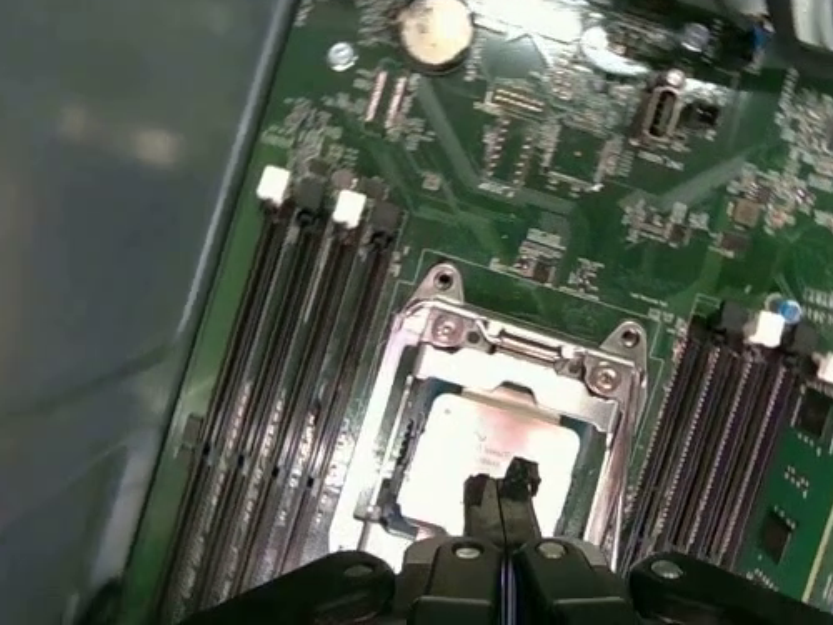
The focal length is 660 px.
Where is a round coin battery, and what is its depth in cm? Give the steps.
Position in the image: (435, 29)
Edge pixels: (400, 31), (472, 31)
Size in pixels = 472 - 400 = 72 px
Real size ≈ 2.0 cm
Distance from the camera = focal length · real size / size in pixels = 660 · 2.0 / 72 = 18.3 cm
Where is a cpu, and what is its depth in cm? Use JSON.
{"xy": [470, 434], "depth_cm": 18.3}
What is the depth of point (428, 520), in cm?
18.3
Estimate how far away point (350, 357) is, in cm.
18.8
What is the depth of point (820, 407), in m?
0.17
